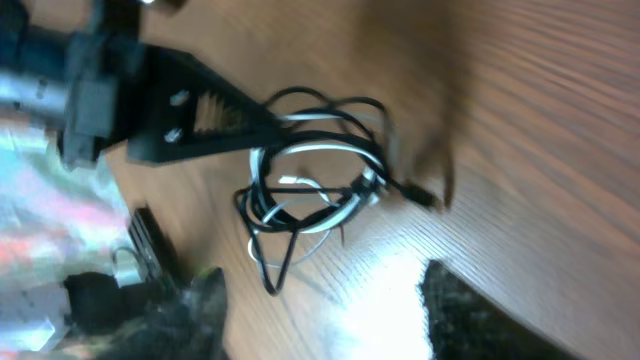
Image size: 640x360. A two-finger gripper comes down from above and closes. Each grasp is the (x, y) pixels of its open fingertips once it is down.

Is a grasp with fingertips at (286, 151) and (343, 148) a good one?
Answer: No

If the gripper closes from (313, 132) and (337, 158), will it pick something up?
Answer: No

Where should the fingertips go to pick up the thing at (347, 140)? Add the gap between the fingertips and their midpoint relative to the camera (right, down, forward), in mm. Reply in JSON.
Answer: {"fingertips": [[273, 160], [286, 240]], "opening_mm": 64, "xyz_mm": [-29, 16, 251]}

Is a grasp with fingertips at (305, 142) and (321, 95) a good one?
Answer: Yes

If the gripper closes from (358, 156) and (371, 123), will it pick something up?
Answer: No

